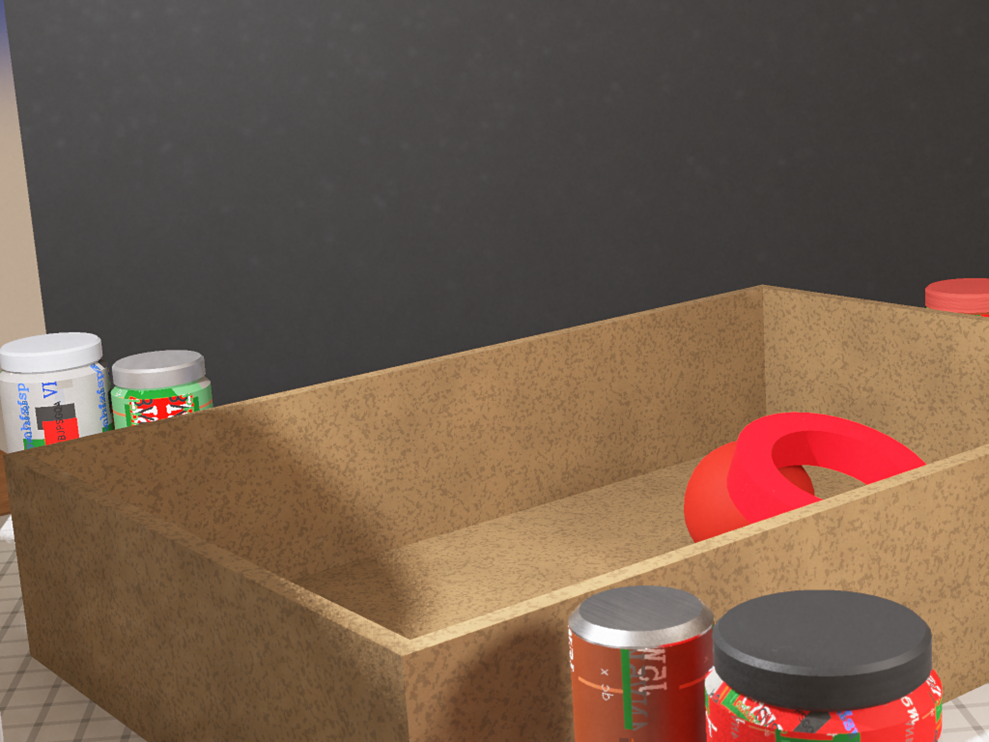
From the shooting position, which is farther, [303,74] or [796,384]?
[303,74]

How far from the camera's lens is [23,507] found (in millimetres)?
916

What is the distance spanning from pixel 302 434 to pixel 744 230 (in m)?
0.572

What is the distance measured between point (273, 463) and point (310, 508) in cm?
4.1

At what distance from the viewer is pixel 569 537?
1085mm

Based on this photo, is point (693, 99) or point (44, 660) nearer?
point (44, 660)

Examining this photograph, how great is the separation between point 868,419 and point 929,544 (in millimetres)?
412

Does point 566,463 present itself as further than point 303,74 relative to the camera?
No

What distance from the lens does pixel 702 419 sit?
4.064 ft

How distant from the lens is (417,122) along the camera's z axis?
4.668 feet

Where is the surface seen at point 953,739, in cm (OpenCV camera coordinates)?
(21.5, 17.3, 78.0)

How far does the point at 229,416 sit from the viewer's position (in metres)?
0.998

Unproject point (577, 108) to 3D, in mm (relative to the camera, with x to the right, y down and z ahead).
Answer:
(71, -225, 1429)

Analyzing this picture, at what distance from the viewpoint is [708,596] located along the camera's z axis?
70.6 cm

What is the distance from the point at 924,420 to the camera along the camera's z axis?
1.155 m

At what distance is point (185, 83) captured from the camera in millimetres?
1403

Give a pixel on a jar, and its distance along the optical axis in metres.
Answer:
(822,671), 0.522 metres

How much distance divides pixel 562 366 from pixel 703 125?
1.252ft
